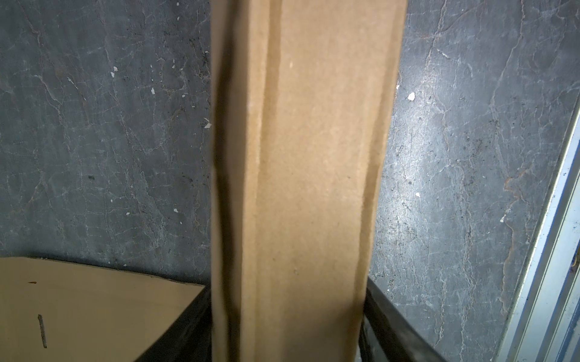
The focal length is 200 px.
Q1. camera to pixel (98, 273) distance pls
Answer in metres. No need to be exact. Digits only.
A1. 0.28

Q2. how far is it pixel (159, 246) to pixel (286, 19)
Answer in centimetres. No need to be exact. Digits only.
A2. 31

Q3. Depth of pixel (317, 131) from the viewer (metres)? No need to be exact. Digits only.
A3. 0.06

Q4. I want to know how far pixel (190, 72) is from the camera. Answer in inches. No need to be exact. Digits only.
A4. 9

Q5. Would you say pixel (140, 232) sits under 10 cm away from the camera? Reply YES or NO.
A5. NO

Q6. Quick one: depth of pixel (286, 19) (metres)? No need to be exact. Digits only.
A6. 0.05

